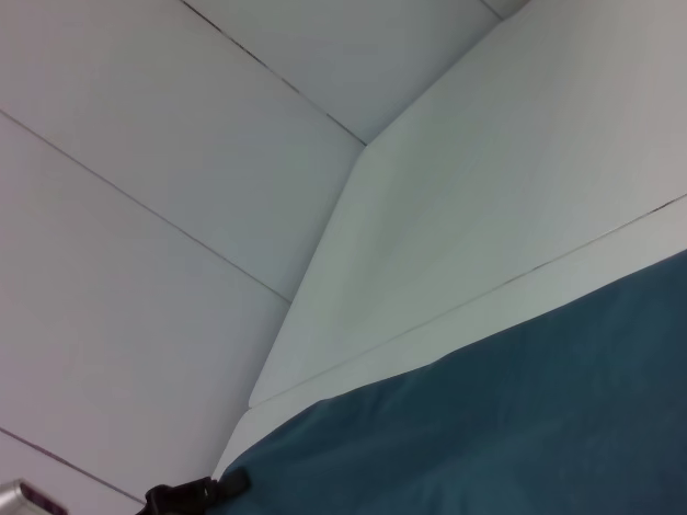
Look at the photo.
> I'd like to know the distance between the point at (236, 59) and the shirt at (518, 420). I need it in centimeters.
95.2 cm.
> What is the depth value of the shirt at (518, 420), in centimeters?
44.2 cm.
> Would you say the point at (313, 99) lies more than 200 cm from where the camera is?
No.
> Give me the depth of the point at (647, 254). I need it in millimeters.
430 mm.
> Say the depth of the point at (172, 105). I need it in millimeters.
1125 mm.
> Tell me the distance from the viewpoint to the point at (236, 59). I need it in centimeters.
121.2 cm.
